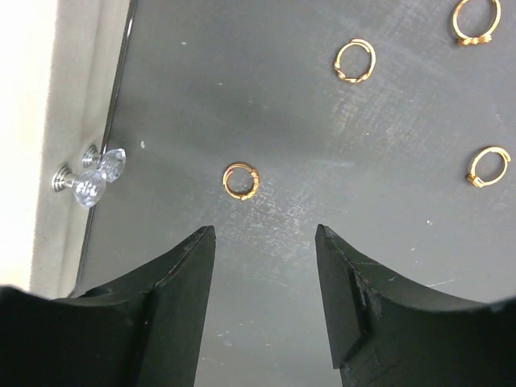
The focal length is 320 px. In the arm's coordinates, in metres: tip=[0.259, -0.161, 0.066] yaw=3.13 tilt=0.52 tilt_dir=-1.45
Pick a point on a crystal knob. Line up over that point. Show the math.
Crystal knob: at (110, 163)
Spot straight below the gripper: (271, 195)
Offset right in the picture ~ -0.085 m
Offset up in the picture ~ 0.028 m
Picture right, in the arm's axes = (cos(yaw), sin(yaw)) = (cos(3.13), sin(3.13)) = (-1.000, 0.012)
Picture up, in the arm's axes = (-sin(yaw), cos(yaw)) = (-0.012, -1.000)
Move = offset right * picture right + offset up * picture up = -0.085 * (-1.000, 0.012) + 0.028 * (-0.012, -1.000) = (0.085, -0.029) m
Goal = tip + move = (0.259, -0.161) + (0.085, -0.029) = (0.344, -0.190) m
Length of the move = sqrt(0.085**2 + (-0.029)**2) = 0.090 m
Lined up already (within 0.02 m)? 0.090 >= 0.02, so no
